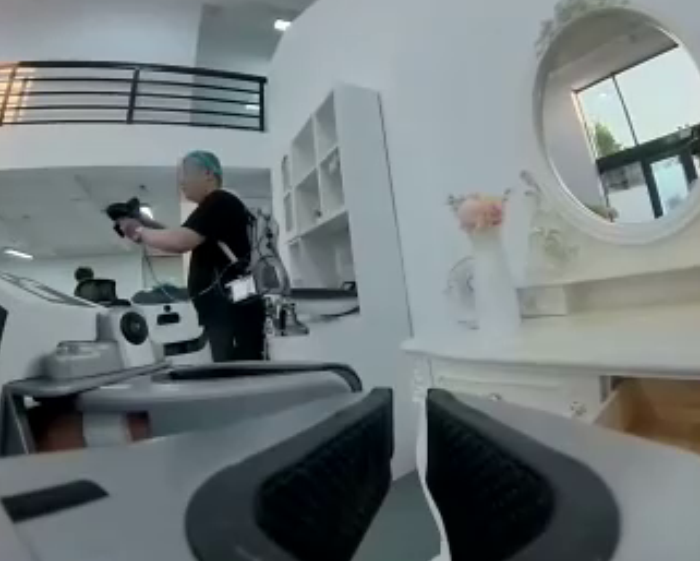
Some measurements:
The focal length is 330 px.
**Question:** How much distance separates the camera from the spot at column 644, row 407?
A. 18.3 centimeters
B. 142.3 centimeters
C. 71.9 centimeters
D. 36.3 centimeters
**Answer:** D. 36.3 centimeters

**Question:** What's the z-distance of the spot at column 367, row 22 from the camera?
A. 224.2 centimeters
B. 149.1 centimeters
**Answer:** B. 149.1 centimeters

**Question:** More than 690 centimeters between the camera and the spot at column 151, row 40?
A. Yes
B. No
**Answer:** B. No

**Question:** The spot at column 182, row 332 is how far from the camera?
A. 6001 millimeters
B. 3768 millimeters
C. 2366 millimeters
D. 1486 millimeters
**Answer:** C. 2366 millimeters

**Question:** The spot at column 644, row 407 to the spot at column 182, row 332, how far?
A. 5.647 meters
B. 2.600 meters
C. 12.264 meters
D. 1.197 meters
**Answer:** B. 2.600 meters

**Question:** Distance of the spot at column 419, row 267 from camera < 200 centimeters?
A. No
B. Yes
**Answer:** B. Yes

